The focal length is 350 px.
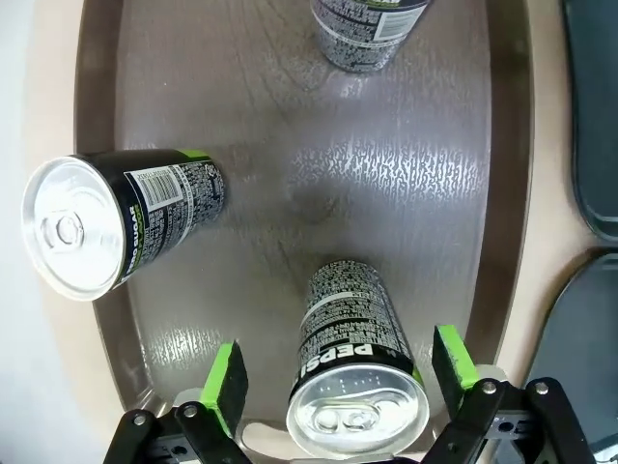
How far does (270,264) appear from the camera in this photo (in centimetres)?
22.7

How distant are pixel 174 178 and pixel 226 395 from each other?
92mm

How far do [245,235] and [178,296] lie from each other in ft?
0.23

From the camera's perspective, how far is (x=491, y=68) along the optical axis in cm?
18.3

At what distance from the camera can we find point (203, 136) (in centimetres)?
20.3

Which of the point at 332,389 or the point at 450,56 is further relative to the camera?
the point at 450,56

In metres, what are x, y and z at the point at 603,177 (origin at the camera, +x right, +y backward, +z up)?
(0.221, -0.199, 0.056)

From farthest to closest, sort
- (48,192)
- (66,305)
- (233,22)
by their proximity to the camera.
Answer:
(66,305) → (233,22) → (48,192)

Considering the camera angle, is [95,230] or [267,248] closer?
[95,230]

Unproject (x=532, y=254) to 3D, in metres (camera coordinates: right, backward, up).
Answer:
(0.159, -0.222, -0.004)

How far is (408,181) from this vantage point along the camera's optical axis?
208mm

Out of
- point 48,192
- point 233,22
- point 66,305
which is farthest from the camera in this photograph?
point 66,305

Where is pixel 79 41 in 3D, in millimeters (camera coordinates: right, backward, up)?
(-154, -160, 136)

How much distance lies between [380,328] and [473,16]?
0.655 ft

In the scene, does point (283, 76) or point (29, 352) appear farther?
point (29, 352)

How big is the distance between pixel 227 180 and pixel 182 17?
114 mm

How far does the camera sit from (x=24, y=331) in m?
0.26

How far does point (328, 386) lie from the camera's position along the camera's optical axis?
11.2 cm

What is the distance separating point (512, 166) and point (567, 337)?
166 millimetres

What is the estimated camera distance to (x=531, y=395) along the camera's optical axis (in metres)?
0.08

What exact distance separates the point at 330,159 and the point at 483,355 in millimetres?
177

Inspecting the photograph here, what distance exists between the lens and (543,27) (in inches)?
6.78

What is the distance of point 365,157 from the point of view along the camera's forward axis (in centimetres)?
20.4
